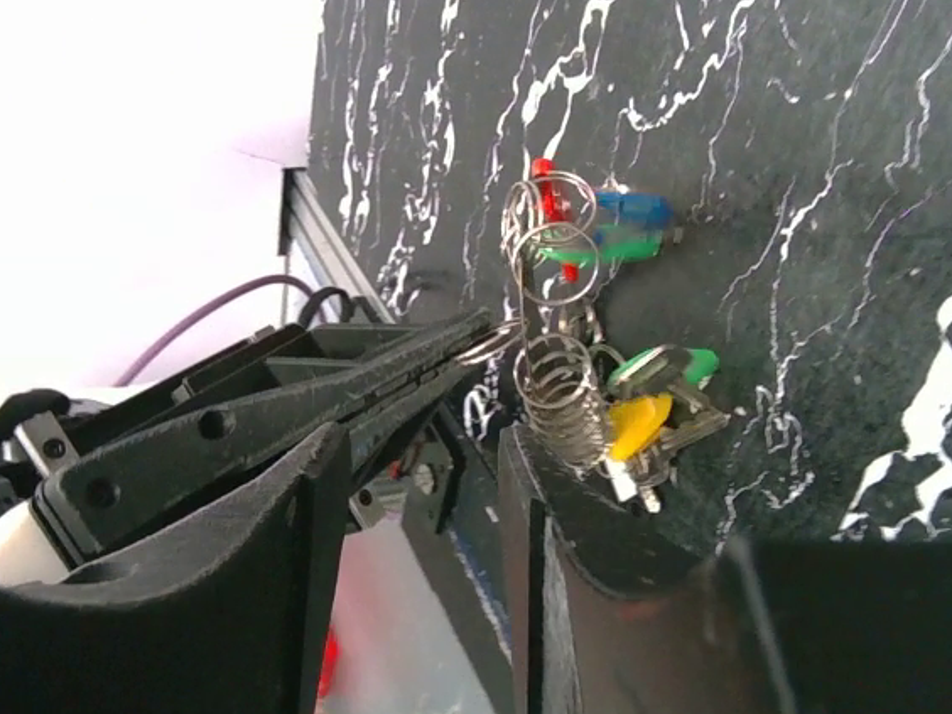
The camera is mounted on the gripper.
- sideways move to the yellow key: 0.07m to the right
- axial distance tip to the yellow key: 0.06m
